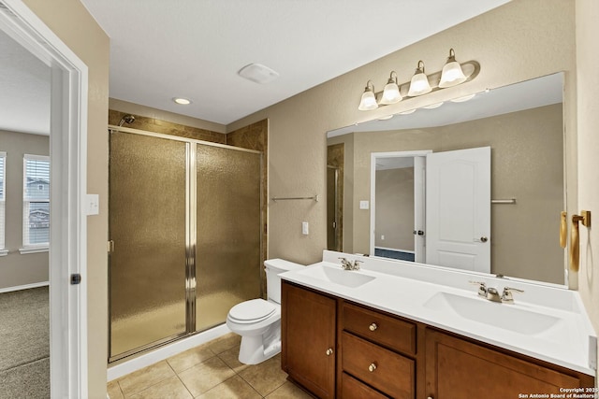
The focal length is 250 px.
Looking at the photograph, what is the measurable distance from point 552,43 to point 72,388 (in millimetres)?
2927

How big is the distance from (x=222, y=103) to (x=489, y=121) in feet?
7.68

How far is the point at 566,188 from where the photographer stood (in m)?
1.18

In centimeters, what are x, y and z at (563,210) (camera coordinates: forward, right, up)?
(119, 124, -5)

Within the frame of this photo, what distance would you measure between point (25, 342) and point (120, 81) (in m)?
2.59

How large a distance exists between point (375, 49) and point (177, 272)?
95.6 inches

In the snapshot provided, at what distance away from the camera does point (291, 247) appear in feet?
8.30

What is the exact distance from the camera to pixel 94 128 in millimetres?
1419

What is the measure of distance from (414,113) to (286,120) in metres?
1.28

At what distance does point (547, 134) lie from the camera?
4.05ft

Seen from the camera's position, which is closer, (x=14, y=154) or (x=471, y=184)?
(x=471, y=184)

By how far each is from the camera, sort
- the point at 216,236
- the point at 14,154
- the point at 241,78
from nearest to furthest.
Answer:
1. the point at 241,78
2. the point at 216,236
3. the point at 14,154

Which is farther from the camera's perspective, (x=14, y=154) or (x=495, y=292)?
(x=14, y=154)

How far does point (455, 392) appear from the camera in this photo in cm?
104

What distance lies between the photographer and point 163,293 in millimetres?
2213

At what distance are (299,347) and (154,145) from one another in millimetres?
1945

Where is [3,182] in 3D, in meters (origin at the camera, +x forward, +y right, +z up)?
(3.59, -4.21, 0.24)

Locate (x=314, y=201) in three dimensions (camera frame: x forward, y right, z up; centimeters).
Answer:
(232, 13, -2)

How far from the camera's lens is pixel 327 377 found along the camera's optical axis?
1.52m

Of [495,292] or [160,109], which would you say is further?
[160,109]

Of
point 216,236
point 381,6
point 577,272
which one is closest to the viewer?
point 577,272

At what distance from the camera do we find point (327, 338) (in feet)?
5.01

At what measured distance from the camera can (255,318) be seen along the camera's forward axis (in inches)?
78.7
